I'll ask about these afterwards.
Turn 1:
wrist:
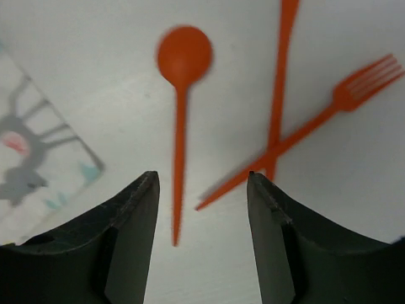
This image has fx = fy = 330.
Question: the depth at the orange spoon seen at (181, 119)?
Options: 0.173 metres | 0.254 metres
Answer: 0.254 metres

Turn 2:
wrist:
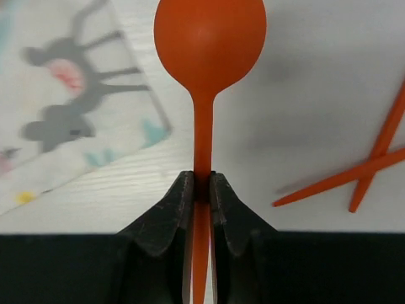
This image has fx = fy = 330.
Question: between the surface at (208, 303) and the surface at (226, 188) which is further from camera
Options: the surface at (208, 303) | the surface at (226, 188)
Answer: the surface at (208, 303)

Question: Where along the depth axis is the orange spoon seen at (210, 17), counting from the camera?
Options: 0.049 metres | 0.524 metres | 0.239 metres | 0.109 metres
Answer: 0.109 metres

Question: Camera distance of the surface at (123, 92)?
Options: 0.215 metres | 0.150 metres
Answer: 0.215 metres

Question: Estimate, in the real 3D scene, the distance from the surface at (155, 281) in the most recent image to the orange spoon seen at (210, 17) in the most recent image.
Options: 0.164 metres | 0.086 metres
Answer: 0.086 metres

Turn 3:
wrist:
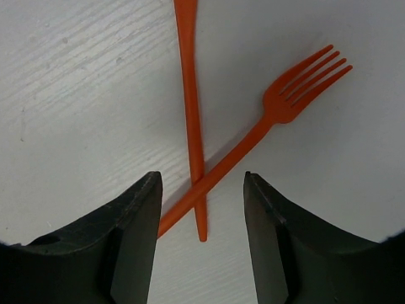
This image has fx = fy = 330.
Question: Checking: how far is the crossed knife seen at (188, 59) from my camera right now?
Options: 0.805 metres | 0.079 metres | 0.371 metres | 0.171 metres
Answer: 0.171 metres

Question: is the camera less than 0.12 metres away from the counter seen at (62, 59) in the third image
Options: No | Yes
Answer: No

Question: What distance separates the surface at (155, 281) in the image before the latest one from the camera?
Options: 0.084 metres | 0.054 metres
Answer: 0.054 metres

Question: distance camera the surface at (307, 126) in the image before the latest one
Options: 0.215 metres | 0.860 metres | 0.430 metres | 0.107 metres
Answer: 0.215 metres

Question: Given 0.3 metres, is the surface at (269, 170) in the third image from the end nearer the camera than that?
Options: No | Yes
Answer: Yes

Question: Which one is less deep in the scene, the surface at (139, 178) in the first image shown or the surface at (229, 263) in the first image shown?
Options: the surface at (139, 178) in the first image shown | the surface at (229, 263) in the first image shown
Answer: the surface at (139, 178) in the first image shown

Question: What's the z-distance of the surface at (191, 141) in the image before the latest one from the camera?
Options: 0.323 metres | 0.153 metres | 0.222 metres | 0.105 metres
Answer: 0.222 metres

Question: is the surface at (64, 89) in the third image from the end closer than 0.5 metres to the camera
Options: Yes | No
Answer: Yes

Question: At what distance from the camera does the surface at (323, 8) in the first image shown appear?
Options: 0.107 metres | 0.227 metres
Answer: 0.227 metres

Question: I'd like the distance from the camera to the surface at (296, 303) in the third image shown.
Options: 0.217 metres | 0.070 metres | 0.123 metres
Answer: 0.070 metres

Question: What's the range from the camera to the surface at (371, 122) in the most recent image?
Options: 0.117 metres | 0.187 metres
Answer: 0.187 metres

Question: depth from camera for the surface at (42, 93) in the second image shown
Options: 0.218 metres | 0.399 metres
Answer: 0.218 metres

